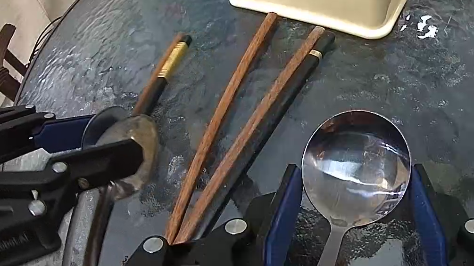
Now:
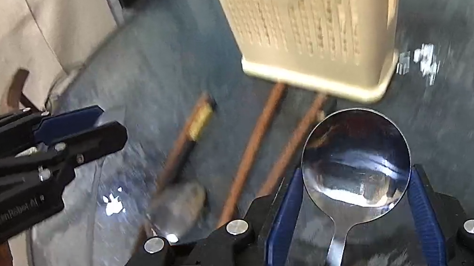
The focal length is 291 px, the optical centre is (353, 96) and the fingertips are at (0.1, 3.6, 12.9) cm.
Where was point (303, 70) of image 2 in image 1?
[298, 4]
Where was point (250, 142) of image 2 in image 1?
[232, 80]
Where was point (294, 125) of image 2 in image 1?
[284, 61]
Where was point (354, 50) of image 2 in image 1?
out of view
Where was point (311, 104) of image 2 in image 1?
[305, 38]
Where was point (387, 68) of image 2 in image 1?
[394, 8]
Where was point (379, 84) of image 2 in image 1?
[384, 23]
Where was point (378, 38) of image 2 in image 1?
out of view
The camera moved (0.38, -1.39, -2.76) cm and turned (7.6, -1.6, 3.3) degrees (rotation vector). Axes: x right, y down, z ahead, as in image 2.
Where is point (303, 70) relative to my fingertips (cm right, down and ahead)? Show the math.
Match in image 1: (298, 4)
Lens distortion: too large to triangulate
Depth ≈ 22.5 cm
Right of the camera = (x − centre x) × depth ÷ focal length = (303 − 353) × 22.5 ÷ 291 = -3.9 cm
Down from the camera = (y − centre y) × depth ÷ focal length = (70 − 96) × 22.5 ÷ 291 = -2.0 cm
From the fingertips = (right, down, depth) − fingertips = (-3.9, -2.0, 22.5) − (0.1, 3.6, 12.9) = (-4.0, -5.6, 9.6) cm
Would closing now pinch that exact spot? no
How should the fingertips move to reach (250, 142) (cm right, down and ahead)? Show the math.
Match in image 1: (232, 80)
Lens distortion: too large to triangulate
Depth ≈ 18.9 cm
Right of the camera ≈ -7.1 cm
Down from the camera ≈ 3.1 cm
From the fingertips = (right, down, depth) − fingertips = (-7.1, 3.1, 18.9) − (0.1, 3.6, 12.9) = (-7.2, -0.5, 6.0) cm
Would closing now pinch that exact spot? no
